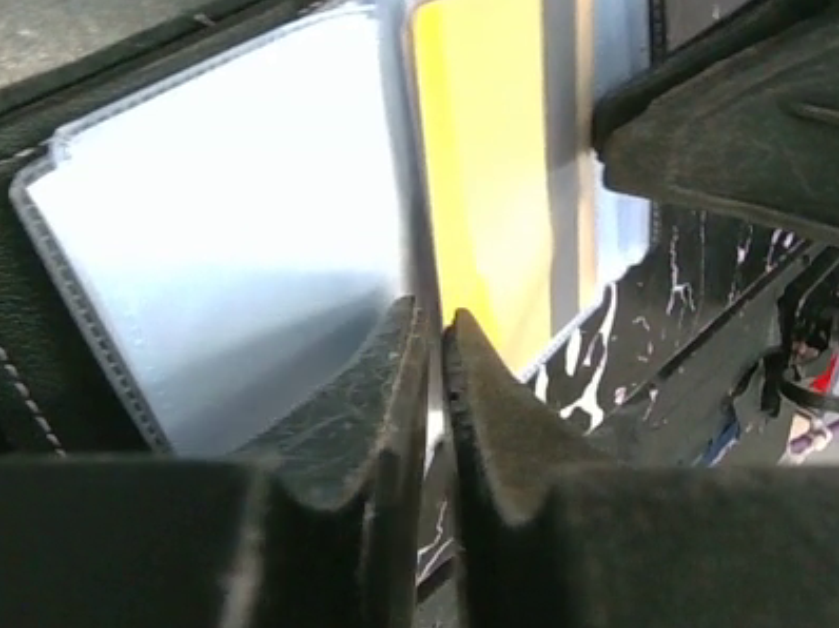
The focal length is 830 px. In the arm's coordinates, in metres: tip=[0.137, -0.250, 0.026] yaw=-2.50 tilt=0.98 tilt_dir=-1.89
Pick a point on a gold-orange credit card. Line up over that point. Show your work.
Gold-orange credit card: pixel (504, 51)
Where the gripper would land: (426, 322)
Gap right in the picture ~ 0.023 m
Gap up in the picture ~ 0.045 m
Picture right, in the arm's axes = (cos(yaw), sin(yaw)) = (cos(-2.50), sin(-2.50)) = (-0.801, -0.598)
Picture up, in the arm's axes = (-sin(yaw), cos(yaw)) = (0.598, -0.801)
Move = gap right * picture right + gap up * picture up = 0.023 * (-0.801, -0.598) + 0.045 * (0.598, -0.801) = (0.008, -0.050) m
Target = tip + move = (0.137, -0.250) + (0.008, -0.050) = (0.145, -0.300) m
Length of the move = sqrt(0.008**2 + (-0.050)**2) = 0.051 m
Lined up before the move (within 0.02 m)? 0.051 >= 0.02, so no
